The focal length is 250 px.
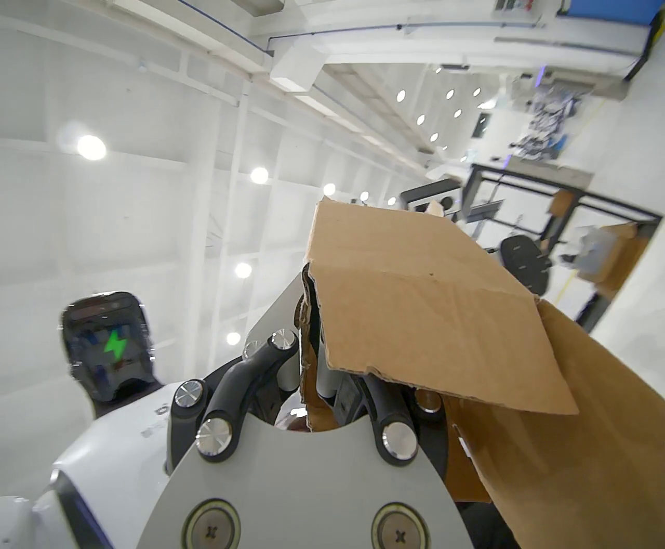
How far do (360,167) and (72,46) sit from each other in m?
4.147

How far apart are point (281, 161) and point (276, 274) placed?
72.94 inches

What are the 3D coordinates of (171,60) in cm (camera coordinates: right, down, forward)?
(-155.4, -232.7, 259.8)

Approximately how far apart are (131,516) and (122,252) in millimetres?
3336

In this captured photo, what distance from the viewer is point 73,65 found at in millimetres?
2138

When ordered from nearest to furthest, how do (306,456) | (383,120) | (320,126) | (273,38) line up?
(306,456), (273,38), (320,126), (383,120)

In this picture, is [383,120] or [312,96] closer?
[312,96]

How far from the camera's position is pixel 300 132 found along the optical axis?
12.438 feet

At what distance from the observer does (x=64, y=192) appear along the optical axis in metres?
2.398

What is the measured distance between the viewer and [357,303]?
0.077 m

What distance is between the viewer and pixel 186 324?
355.6 centimetres

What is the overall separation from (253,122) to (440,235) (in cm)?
388.9

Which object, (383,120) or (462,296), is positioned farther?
(383,120)

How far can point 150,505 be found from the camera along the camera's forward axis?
29.3cm

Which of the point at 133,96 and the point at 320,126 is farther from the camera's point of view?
the point at 320,126

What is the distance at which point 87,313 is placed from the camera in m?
0.472

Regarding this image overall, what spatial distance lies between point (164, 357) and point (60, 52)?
3.613 m

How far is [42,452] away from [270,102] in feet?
17.808

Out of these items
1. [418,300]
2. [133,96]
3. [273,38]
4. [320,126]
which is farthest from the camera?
[320,126]

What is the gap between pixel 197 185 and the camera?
3119 millimetres

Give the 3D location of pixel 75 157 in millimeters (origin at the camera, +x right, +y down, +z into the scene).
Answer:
(-2351, -1138, 2369)

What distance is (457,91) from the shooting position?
458.0 centimetres

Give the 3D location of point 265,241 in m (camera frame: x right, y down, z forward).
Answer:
(-0.808, -0.475, 4.036)
